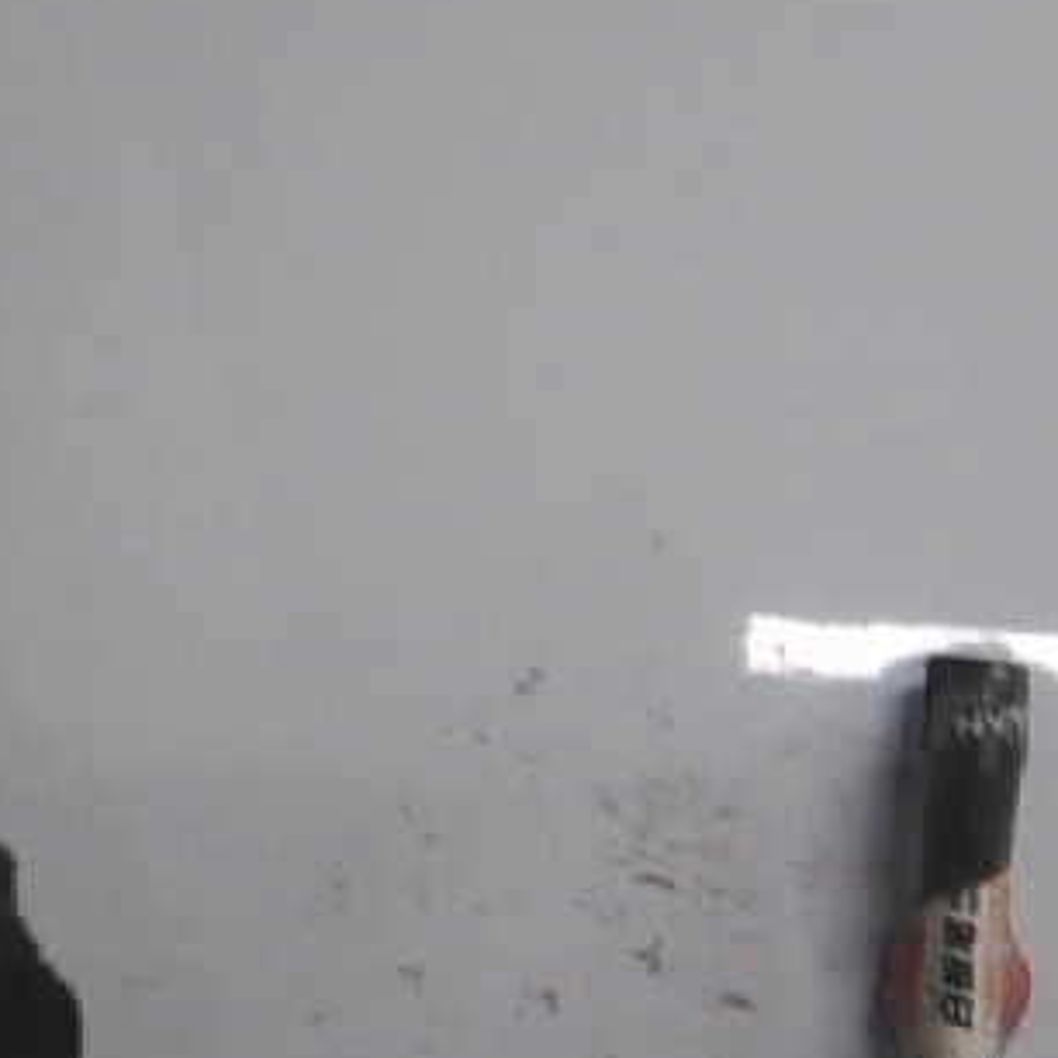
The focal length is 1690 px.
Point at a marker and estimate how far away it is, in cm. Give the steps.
Pixel: (959, 976)
Endpoints: (897, 1014), (1021, 1014)
Apparent size = 1021 − 897 = 124 px
True size ≈ 2.5 cm
Depth = focal length × true size ÷ apparent size = 1690 × 2.5 ÷ 124 = 34.1 cm
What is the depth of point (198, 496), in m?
0.367
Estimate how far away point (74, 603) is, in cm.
36.6
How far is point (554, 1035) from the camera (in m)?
0.364
